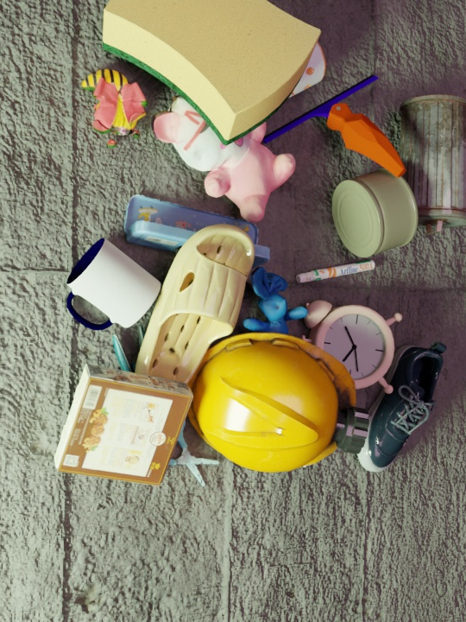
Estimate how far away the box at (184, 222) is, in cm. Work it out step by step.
Edges: (125, 216), (269, 252)
True size across the view ≈ 21.4 cm
Size in the image = √((269 − 125)² + (252 − 216)²) = 148 px
Focal length ≈ 790 px
Depth = focal length × true size ÷ size in the image = 790 × 21.4 ÷ 148 = 114.2 cm
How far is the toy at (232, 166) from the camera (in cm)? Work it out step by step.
Edges: (176, 97), (268, 199)
True size across the view ≈ 19.8 cm
Size in the image = √((268 − 176)² + (199 − 97)²) = 137 px
Depth = focal length × true size ÷ size in the image = 790 × 19.8 ÷ 137 = 114.2 cm
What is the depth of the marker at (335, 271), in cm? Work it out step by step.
Edges: (295, 279), (375, 264)
True size across the view ≈ 13.0 cm
Size in the image = √((375 − 295)² + (279 − 264)²) = 81 px
Depth = focal length × true size ÷ size in the image = 790 × 13.0 ÷ 81 = 126.8 cm
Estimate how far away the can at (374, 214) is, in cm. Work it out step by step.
Edges: (334, 225), (415, 201)
True size across the view ≈ 13.3 cm
Size in the image = √((415 − 334)² + (225 − 201)²) = 84 px
Depth = focal length × true size ÷ size in the image = 790 × 13.3 ÷ 84 = 125.1 cm
